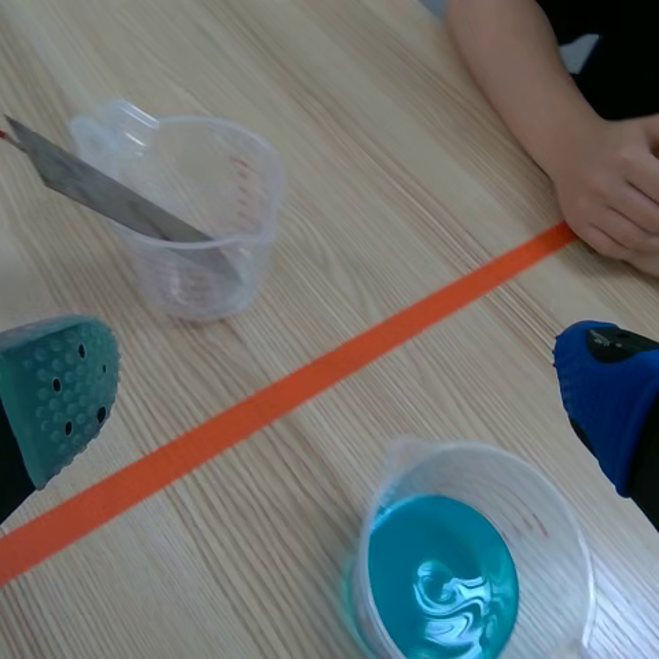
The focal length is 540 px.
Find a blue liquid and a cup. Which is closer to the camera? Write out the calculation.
Blue liquid: at (444, 584), depth: about 25.7 cm
Cup: at (212, 172), depth: about 31.5 cm
Compare the depths: 25.7 < 31.5
Closer to the camera: blue liquid
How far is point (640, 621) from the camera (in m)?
0.288
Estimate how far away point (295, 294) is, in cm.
35.0
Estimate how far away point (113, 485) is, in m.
0.264
